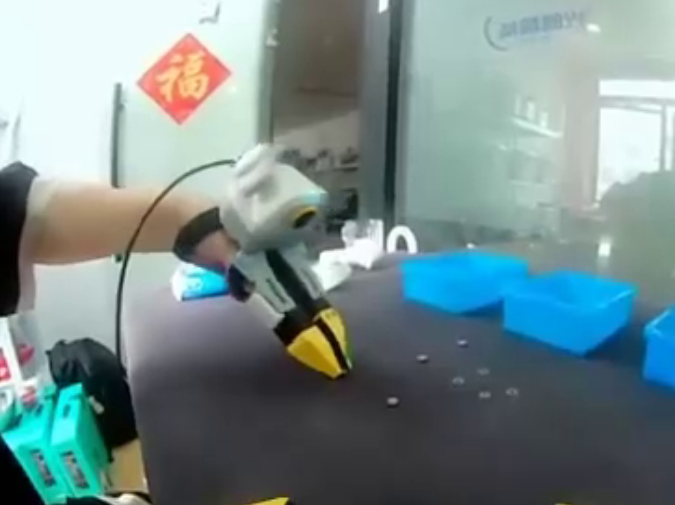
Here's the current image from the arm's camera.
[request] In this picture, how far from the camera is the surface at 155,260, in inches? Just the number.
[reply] 65.5
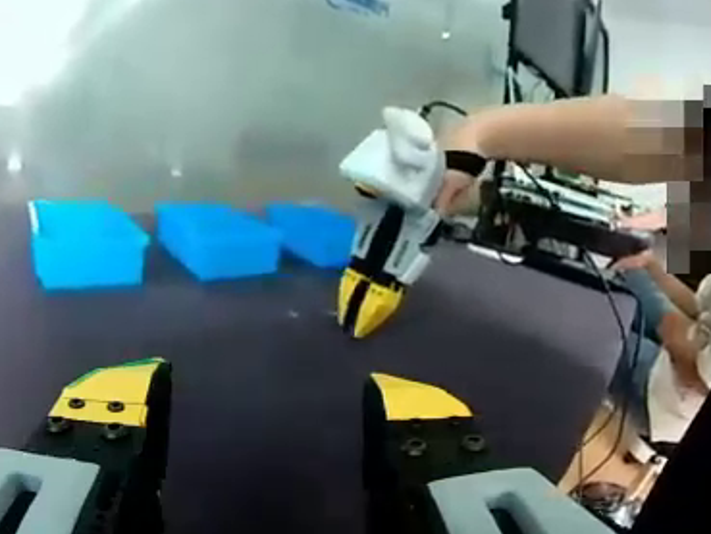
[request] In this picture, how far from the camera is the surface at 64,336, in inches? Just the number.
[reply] 10.2
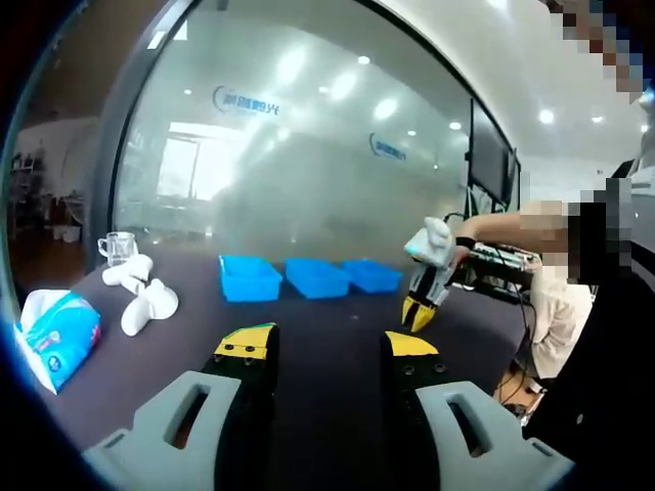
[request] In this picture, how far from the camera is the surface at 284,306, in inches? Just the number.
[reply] 16.2
